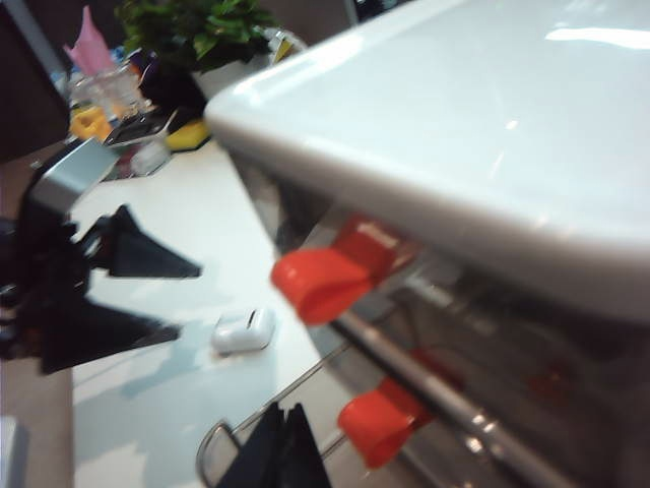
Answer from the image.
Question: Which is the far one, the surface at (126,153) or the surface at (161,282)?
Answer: the surface at (126,153)

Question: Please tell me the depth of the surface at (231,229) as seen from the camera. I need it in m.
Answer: 0.603 m

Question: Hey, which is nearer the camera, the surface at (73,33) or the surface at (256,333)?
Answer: the surface at (256,333)

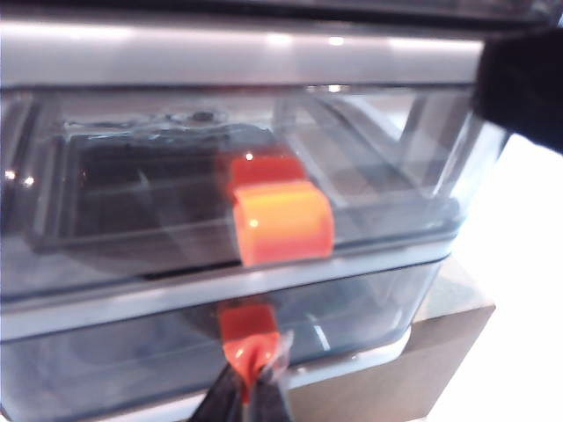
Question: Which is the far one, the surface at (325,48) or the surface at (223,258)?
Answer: the surface at (223,258)

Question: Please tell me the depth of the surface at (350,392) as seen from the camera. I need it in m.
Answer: 0.173 m

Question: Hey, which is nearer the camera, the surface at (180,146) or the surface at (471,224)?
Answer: the surface at (180,146)

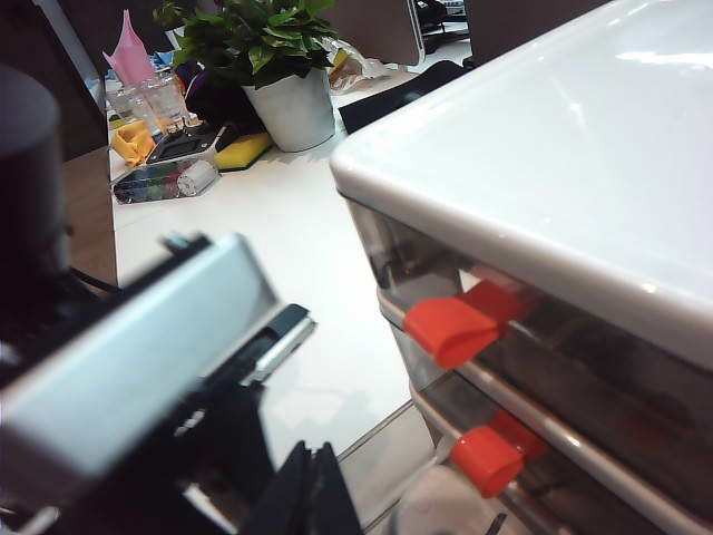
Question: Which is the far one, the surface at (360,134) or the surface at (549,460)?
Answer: the surface at (360,134)

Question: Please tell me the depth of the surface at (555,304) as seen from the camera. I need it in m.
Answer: 0.092 m

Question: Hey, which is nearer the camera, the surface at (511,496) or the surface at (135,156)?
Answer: the surface at (511,496)

